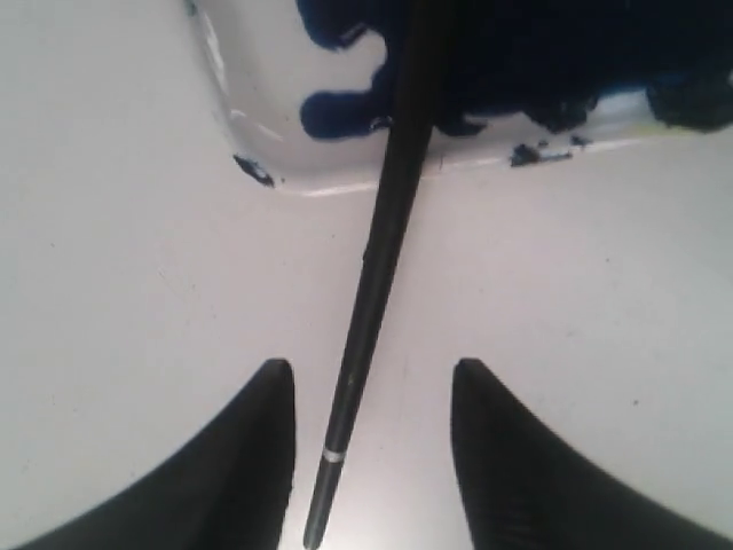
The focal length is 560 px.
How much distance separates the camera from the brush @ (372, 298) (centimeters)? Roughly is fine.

21 centimeters.

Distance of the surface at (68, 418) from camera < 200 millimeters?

No.

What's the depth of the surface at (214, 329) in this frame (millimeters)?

252 millimeters.

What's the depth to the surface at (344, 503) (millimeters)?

279 millimeters.

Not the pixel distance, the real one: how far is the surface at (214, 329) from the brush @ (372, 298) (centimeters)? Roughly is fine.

8 centimeters.

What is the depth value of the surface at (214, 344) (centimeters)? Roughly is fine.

26 centimeters.

